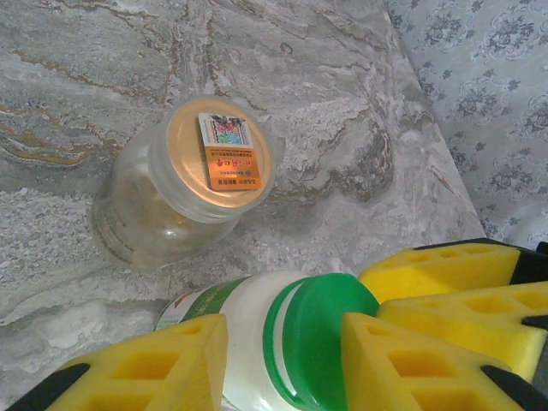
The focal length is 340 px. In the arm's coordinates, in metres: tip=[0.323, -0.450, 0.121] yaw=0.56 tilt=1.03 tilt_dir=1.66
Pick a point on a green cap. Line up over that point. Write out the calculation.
Green cap: at (321, 334)
Going straight down, the gripper lands at: (282, 332)
Gap right in the picture ≈ 0.007 m
Gap up in the picture ≈ 0.000 m
Picture right, in the arm's axes = (cos(yaw), sin(yaw)) = (cos(0.56), sin(0.56)) = (0.847, 0.531)
Picture up, in the arm's axes = (-sin(yaw), cos(yaw)) = (-0.531, 0.847)
Move = gap right × picture right + gap up × picture up = 0.007 × (0.847, 0.531) + 0.000 × (-0.531, 0.847) = (0.006, 0.004) m
Target = tip + move = (0.323, -0.450) + (0.006, 0.004) = (0.329, -0.446) m
Length of the move = √(0.006² + 0.004²) = 0.007 m
Lined up already (within 0.02 m)? 0.007 < 0.02, so yes
